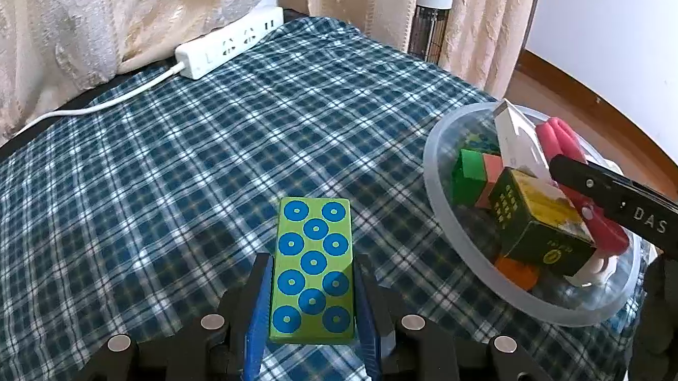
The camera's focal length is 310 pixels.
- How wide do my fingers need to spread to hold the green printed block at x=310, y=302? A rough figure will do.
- 3 cm
